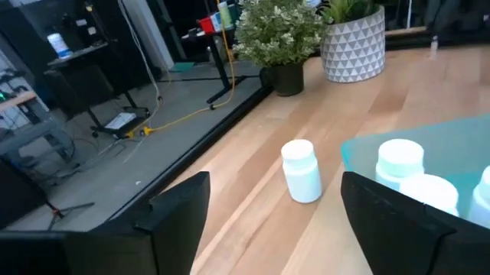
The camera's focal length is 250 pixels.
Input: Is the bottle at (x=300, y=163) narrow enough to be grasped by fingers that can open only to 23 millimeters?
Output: No
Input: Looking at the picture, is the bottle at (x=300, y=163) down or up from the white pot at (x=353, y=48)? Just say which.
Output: down
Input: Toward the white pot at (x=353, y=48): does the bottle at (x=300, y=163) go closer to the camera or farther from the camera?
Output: farther
